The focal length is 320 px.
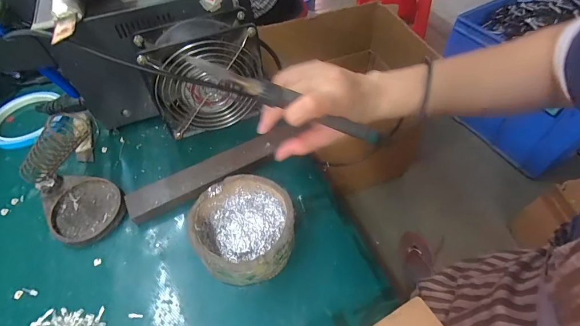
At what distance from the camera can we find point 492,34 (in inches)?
41.89

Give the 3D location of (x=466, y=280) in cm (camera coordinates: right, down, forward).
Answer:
(22.0, 14.7, 40.0)

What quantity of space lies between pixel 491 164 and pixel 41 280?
1.232 metres

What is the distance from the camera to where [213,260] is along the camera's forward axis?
0.250 meters

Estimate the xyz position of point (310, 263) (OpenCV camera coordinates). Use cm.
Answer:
(1.8, 9.2, 29.1)

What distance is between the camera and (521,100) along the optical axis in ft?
1.110

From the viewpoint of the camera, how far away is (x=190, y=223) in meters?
0.272

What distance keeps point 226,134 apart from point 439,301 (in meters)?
0.335

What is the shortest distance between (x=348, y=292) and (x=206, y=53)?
0.845ft

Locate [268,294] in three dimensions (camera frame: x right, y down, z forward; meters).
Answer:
(-0.019, 0.113, 0.274)

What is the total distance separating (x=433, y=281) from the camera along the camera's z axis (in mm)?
432

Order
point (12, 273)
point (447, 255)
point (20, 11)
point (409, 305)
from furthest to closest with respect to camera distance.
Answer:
point (447, 255)
point (20, 11)
point (12, 273)
point (409, 305)

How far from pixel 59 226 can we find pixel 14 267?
4.7 cm

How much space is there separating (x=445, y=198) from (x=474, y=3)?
1518 millimetres

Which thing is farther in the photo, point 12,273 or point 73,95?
point 73,95

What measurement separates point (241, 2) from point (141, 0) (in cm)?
59.5

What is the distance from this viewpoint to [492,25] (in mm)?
1074

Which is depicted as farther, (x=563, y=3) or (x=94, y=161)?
(x=563, y=3)

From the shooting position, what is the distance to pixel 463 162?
1.108m

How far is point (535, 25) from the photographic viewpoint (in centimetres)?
106.0

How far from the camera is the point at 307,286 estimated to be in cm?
27.9

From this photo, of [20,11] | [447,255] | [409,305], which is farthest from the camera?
[447,255]

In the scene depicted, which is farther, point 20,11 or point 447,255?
point 447,255
